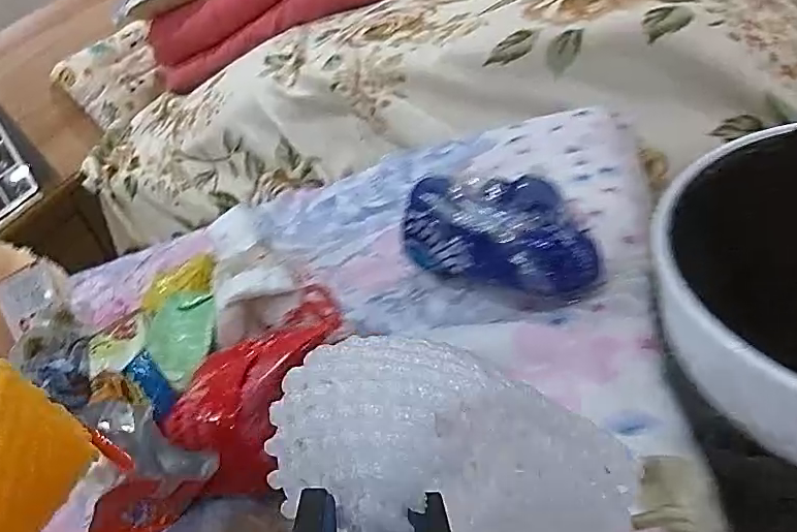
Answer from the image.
Operator: Estimate the blue wrapper @ <500, 236>'s real width, not how big it looks in the image. [m]
Robot: ~0.052 metres.
Operator: how far away is the blue wrapper @ <500, 236> from the camera in this shot
[m]
Robot: ~0.267 metres.
